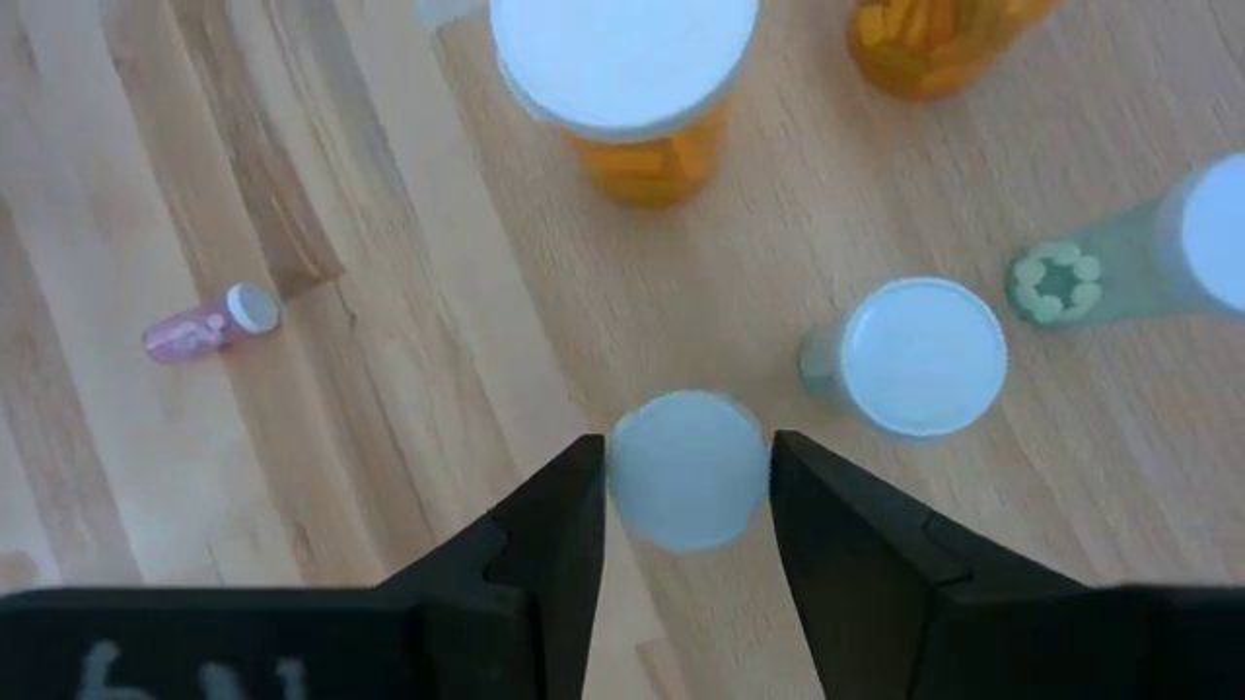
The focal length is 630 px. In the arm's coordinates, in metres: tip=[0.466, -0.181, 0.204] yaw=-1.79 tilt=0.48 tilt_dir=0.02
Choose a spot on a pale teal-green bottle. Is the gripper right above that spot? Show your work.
Pale teal-green bottle: at (685, 469)
Going straight down, the gripper lands at: (693, 459)
Error right in the image ≈ -0.002 m
Error up in the image ≈ -0.001 m
Image right, in the arm's axes = (cos(yaw), sin(yaw)) = (cos(-1.79), sin(-1.79)) = (-0.217, -0.976)
Image up, in the arm's axes = (-sin(yaw), cos(yaw)) = (0.976, -0.217)
Move = error right × image right + error up × image up = -0.002 × (-0.217, -0.976) + (-0.001) × (0.976, -0.217) = (-0.001, 0.002) m
Goal = tip + move = (0.466, -0.181) + (-0.001, 0.002) = (0.465, -0.179) m
Length of the move = √((-0.001)² + 0.002²) = 0.002 m
Lined up (within 0.02 m)? 0.002 < 0.02, so yes
